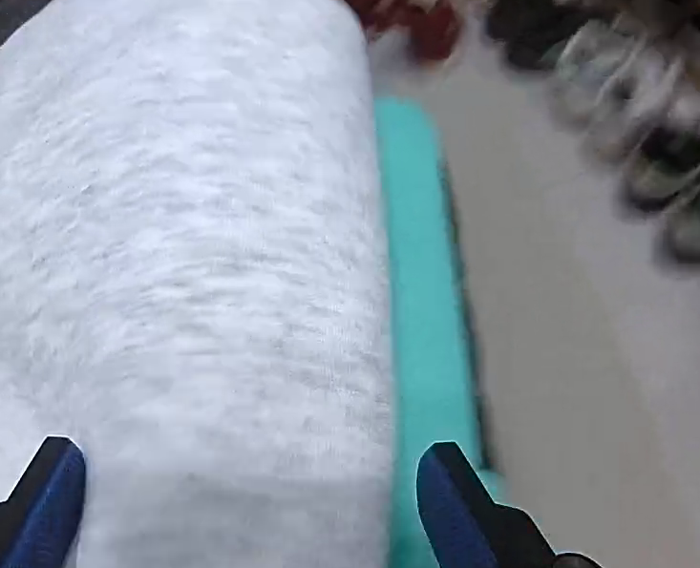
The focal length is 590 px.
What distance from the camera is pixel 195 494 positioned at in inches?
4.03

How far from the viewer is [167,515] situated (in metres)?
0.100

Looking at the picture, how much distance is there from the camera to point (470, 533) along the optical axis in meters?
0.091

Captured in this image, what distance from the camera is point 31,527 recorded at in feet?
0.258

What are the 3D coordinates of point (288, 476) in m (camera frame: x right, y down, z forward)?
(-0.011, 0.037, 0.107)

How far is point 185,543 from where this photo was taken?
0.323 ft

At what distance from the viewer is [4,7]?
1107 millimetres

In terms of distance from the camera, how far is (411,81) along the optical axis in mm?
977

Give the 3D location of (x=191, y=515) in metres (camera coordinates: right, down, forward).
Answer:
(-0.028, 0.044, 0.101)

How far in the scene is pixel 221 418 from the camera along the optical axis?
0.109 metres

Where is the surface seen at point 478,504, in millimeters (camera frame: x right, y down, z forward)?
(23, 38, 96)

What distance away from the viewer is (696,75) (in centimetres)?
78.7
